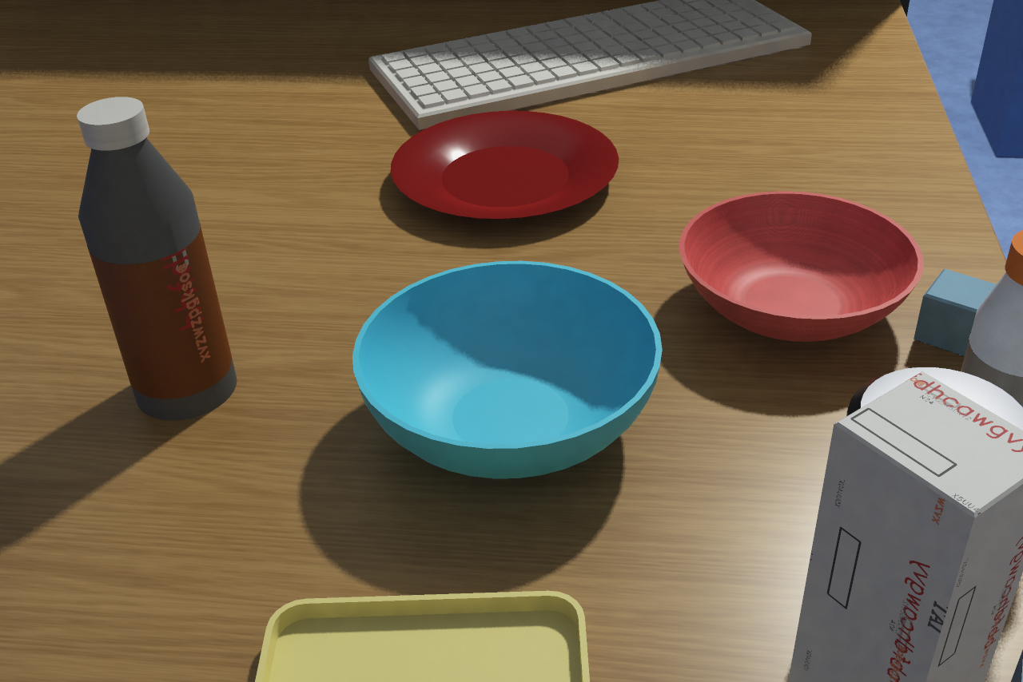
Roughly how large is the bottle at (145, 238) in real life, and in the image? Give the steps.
True span: about 17.2 cm
Opposite edges: (103, 99), (199, 415)
Span in the image = sqrt((199 - 103)^2 + (415 - 99)^2) = 330 px
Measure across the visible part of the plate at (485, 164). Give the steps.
True span: about 16.0 cm
Opposite edges: (391, 164), (618, 164)
Span in the image = 618 - 391 = 227 px
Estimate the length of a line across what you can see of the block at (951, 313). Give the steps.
True span: about 4.3 cm
Opposite edges: (940, 347), (964, 274)
Span in the image = sqrt((964 - 940)^2 + (347 - 274)^2) = 77 px
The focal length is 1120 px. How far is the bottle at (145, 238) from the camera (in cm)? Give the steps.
Distance = focal length * true span / span in the image = 1120 * 17.2 / 330 = 58.4 cm
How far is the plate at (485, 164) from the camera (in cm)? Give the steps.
Distance = focal length * true span / span in the image = 1120 * 16.0 / 227 = 78.9 cm
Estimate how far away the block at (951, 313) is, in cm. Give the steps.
Distance = focal length * true span / span in the image = 1120 * 4.3 / 77 = 62.5 cm
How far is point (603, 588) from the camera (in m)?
0.495
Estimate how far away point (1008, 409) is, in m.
0.397
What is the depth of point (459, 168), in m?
0.805
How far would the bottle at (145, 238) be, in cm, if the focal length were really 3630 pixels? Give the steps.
Distance = focal length * true span / span in the image = 3630 * 17.2 / 330 = 189.2 cm
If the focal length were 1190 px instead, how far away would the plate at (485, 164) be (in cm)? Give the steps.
Distance = focal length * true span / span in the image = 1190 * 16.0 / 227 = 83.9 cm
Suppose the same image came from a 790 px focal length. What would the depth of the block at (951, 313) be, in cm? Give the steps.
Distance = focal length * true span / span in the image = 790 * 4.3 / 77 = 44.1 cm
